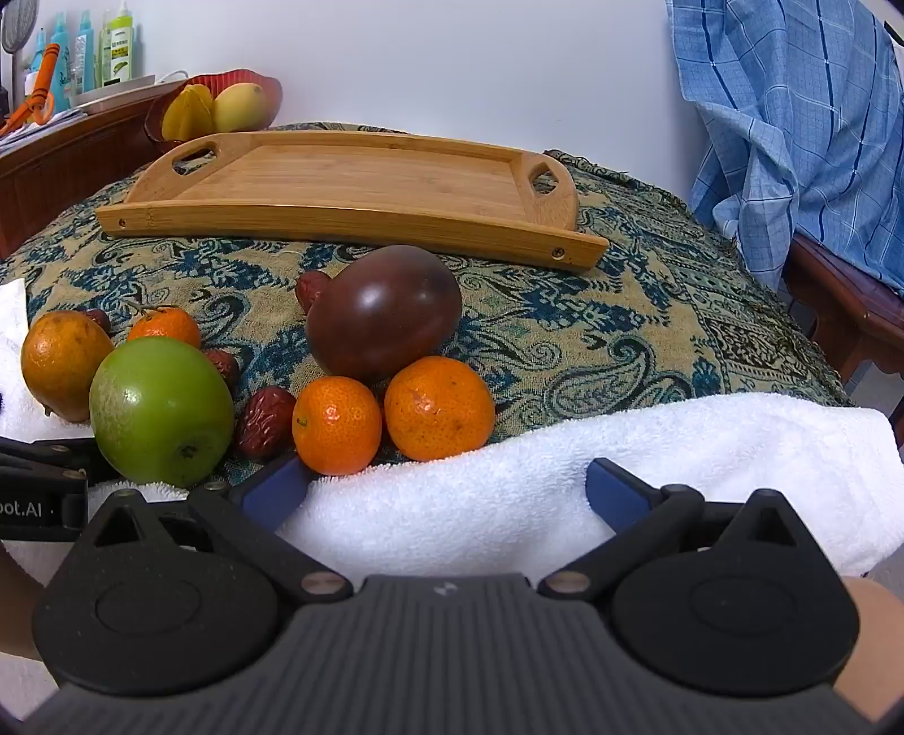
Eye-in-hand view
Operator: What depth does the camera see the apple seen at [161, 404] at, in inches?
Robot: 4.5 in
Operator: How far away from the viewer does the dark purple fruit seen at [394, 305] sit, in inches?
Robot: 5.8 in
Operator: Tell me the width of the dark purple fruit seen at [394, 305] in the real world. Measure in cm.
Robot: 4.5 cm
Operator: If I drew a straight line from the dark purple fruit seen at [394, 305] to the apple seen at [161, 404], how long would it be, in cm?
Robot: 8.8 cm
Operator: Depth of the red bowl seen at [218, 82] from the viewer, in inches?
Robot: 20.5 in
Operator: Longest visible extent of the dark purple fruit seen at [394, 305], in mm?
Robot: 63 mm
